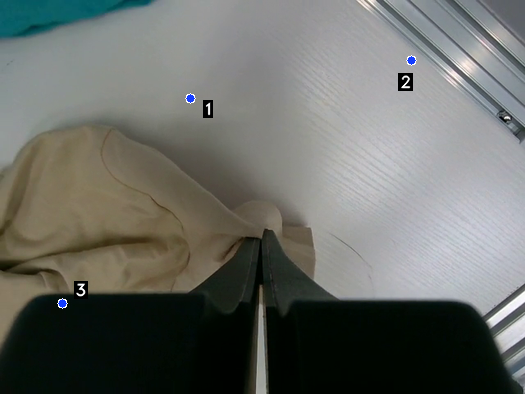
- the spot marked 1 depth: 23.2 centimeters
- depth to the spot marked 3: 3.3 centimeters
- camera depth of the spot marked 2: 21.9 centimeters
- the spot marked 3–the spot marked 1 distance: 21.9 centimeters
